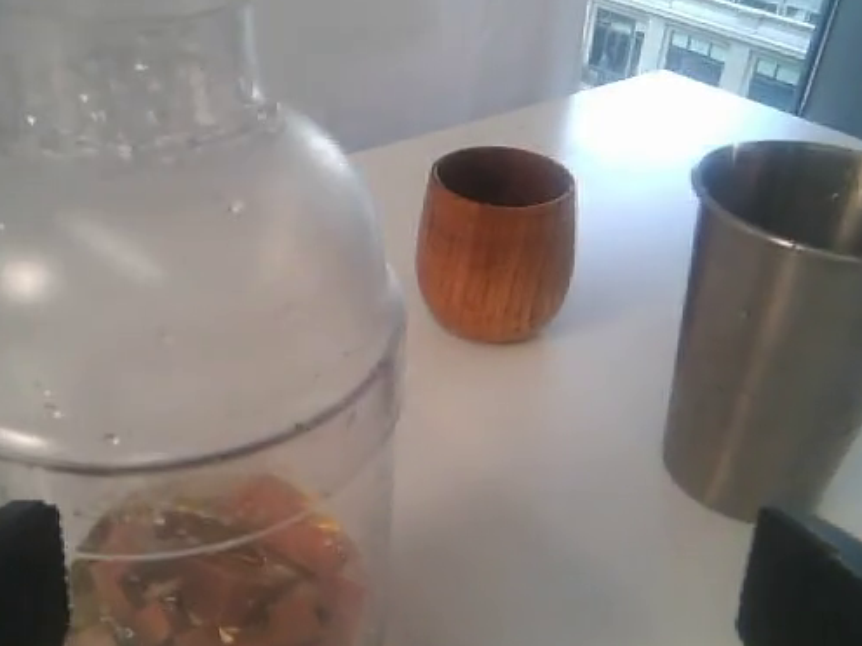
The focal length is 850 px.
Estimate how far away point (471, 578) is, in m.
0.300
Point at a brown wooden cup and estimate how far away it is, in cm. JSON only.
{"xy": [497, 230], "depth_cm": 37.4}
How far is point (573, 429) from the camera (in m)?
0.369
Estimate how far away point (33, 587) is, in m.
0.108
